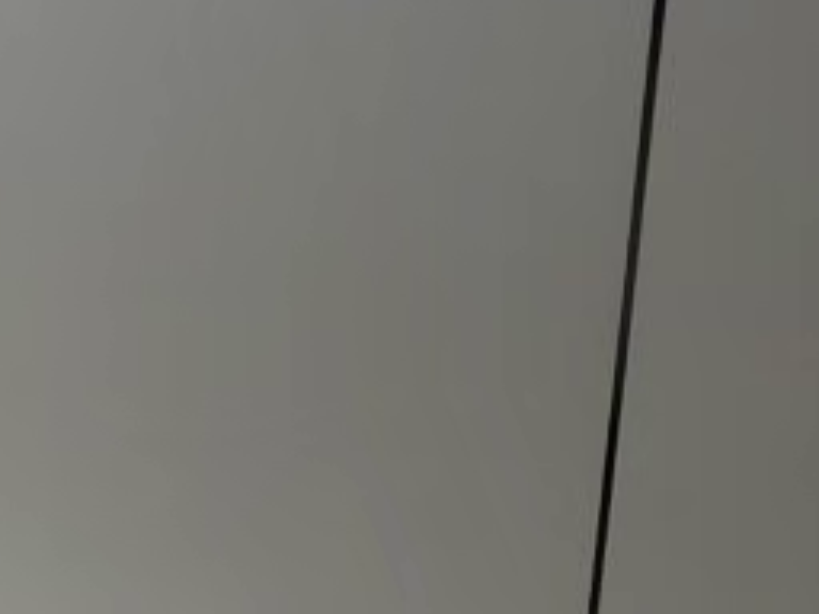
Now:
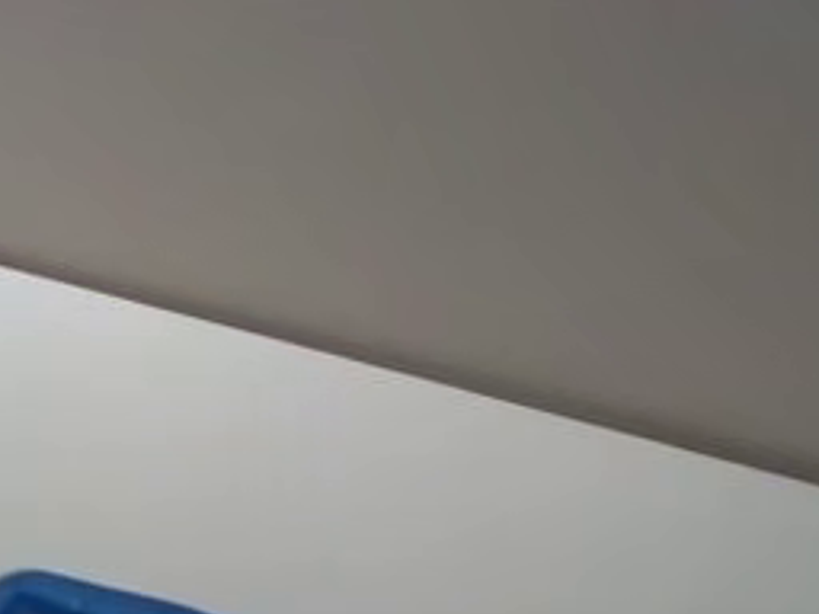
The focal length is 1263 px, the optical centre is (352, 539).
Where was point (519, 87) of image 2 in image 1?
[184, 481]
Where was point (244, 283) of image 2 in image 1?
out of view
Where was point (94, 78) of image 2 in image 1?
out of view
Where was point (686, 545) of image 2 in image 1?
out of view
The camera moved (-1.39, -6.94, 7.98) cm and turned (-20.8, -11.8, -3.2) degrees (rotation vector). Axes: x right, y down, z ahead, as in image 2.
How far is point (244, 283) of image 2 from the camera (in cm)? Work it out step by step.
Same point in image 1: out of view, so can't triangulate
Estimated depth ≈ 57.3 cm
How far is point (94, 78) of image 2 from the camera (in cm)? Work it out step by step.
Same point in image 1: out of view, so can't triangulate
Estimated depth ≈ 54.5 cm
